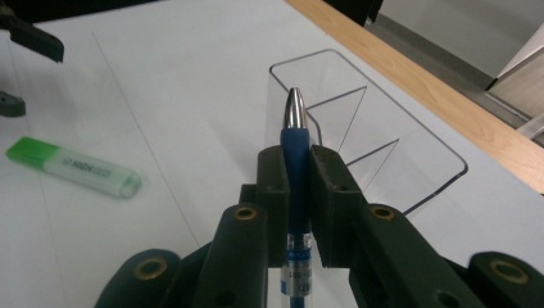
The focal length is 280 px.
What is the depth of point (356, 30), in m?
0.475
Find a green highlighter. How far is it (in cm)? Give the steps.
Pixel: (80, 168)
Edges: (69, 180), (78, 153)
Span in pixels = √((78 - 69)² + (180 - 153)²) = 28 px
Real span ≈ 2.4 cm
Distance = focal length × real span / span in pixels = 280 × 2.4 / 28 = 24.0 cm
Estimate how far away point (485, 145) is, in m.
0.333
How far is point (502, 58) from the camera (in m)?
1.289
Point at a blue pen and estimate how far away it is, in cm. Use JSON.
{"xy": [295, 134], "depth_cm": 9.4}
